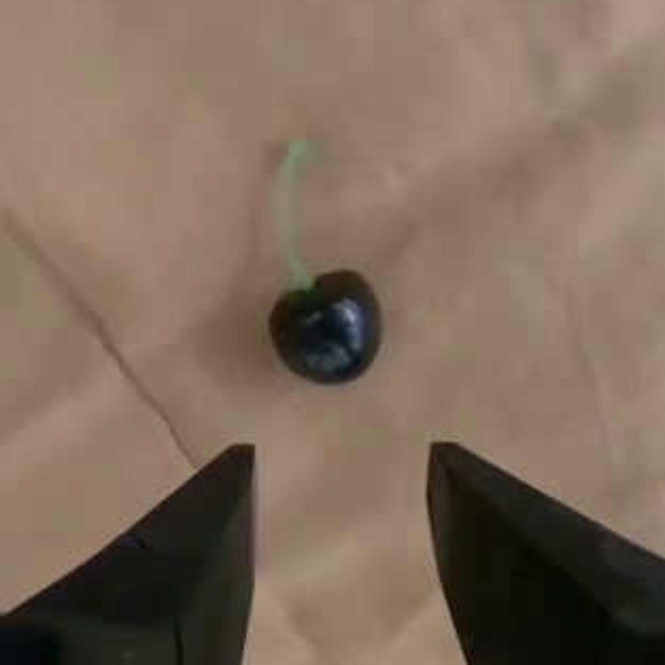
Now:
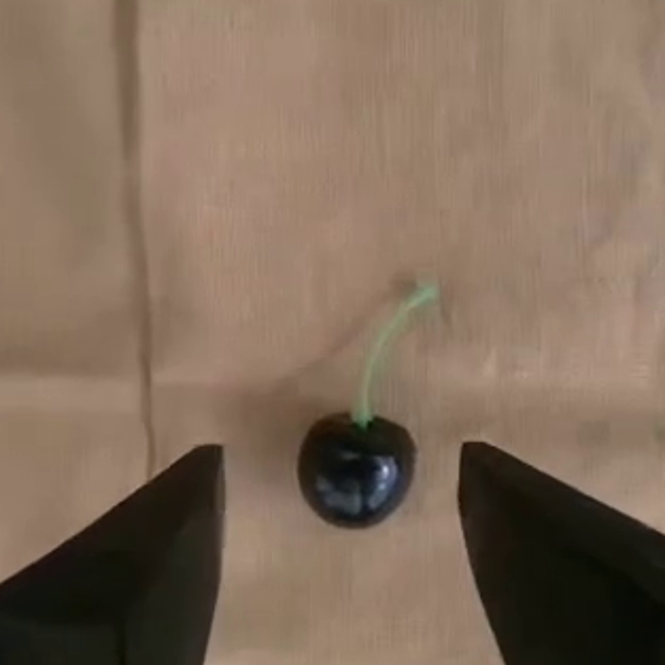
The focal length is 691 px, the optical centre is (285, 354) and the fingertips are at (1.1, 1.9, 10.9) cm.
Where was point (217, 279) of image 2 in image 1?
[123, 245]
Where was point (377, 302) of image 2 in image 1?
[261, 181]
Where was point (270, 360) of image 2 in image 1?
[207, 283]
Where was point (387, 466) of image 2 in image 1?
[349, 308]
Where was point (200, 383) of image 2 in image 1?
[166, 337]
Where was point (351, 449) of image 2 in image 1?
[310, 312]
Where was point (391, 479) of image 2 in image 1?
[359, 317]
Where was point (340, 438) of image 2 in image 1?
[299, 311]
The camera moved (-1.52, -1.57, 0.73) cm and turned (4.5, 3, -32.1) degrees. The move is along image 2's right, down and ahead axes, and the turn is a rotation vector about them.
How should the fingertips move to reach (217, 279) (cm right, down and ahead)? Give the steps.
In image 1: (123, 245)
Lens distortion: small
With the camera's turn undone = (123, 245) rotated by (-4.5, -3, 32.1) degrees = (157, 218)
Parallax in y = 218 − 279 = -61 px
Pixels from centre = 218 − 354 = -136 px
Depth = (focal length × move down − pixels from centre × move ahead) ÷ parallax = (691 × (-1.57) − (-136) × 0.73) ÷ (-61) = (-1084.87 − (-99.28)) ÷ (-61) = -985.59 ÷ (-61) = 16.2 cm
Right of the camera = (x − centre x) × depth ÷ focal length = (217 − 285) × 16.2 ÷ 691 = -1.6 cm
Down from the camera = (y − centre y) × depth ÷ focal length = (279 − 354) × 16.2 ÷ 691 = -1.8 cm
Offset = (right, down, depth) − fingertips = (-1.6, -1.8, 16.2) − (1.1, 1.9, 10.9) = (-2.7, -3.7, 5.3) cm
Between the fingers? no
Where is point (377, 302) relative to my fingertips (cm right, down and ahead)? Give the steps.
In image 1: (261, 181)
Lens distortion: small
With the camera's turn undone = (261, 181) rotated by (-4.5, -3, 32.1) degrees = (307, 239)
Parallax in x = 307 − 377 = -70 px
Pixels from centre = 307 − 285 = 22 px
Depth = (focal length × move right − pixels from centre × move ahead) ÷ parallax = (691 × (-1.52) − 22 × 0.73) ÷ (-70) = (-1050.32 − 16.06) ÷ (-70) = -1066.38 ÷ (-70) = 15.2 cm
Right of the camera = (x − centre x) × depth ÷ focal length = (377 − 285) × 15.2 ÷ 691 = 2.0 cm
Down from the camera = (y − centre y) × depth ÷ focal length = (302 − 354) × 15.2 ÷ 691 = -1.1 cm
Offset = (right, down, depth) − fingertips = (2.0, -1.1, 15.2) − (1.1, 1.9, 10.9) = (0.9, -3.0, 4.3) cm
Between the fingers? no
